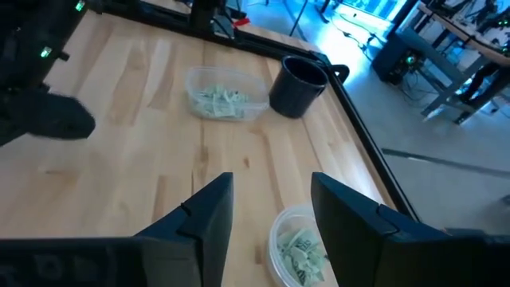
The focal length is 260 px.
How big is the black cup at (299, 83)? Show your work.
Actual span ≈ 12.6 cm
Edges: (287, 116), (308, 60)
Span in the image = √((308 − 287)² + (116 − 60)²) = 60 px
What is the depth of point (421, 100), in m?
3.279
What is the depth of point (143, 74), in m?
0.464
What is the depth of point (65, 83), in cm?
38.6
